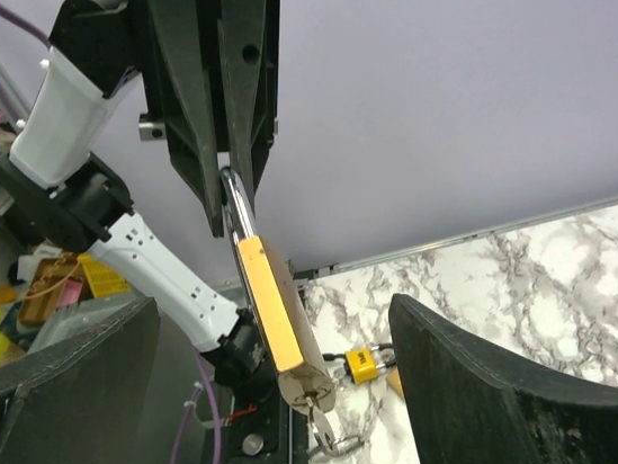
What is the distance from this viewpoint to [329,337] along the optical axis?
0.70m

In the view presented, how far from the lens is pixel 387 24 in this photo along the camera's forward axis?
0.63 metres

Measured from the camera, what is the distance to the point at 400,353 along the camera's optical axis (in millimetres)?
133

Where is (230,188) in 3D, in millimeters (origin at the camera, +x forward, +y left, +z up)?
(192, 34, 19)

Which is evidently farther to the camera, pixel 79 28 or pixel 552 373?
pixel 79 28

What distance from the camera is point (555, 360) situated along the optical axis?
56.3 cm

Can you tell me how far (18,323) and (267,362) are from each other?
1.88 meters

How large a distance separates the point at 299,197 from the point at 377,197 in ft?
0.46

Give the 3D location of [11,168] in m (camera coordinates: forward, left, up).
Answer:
(0.438, 0.303, 0.065)

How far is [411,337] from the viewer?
0.12m

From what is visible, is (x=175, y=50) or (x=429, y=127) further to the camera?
(x=429, y=127)

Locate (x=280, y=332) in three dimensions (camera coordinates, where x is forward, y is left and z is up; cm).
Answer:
(13.8, 0.9, -3.2)

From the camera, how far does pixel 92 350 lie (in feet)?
0.31

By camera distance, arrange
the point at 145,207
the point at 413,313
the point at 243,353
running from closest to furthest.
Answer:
1. the point at 413,313
2. the point at 243,353
3. the point at 145,207

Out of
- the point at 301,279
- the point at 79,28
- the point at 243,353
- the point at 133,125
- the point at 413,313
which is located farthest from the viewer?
the point at 301,279

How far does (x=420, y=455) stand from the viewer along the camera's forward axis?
0.374ft

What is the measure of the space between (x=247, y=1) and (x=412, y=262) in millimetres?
638

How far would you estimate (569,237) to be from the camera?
0.72 meters

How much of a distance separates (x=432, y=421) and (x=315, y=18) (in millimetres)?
623

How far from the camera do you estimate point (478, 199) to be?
807mm

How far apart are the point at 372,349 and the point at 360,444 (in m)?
0.13

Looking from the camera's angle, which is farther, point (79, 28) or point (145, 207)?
point (145, 207)

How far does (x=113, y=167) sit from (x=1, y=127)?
1.85 meters
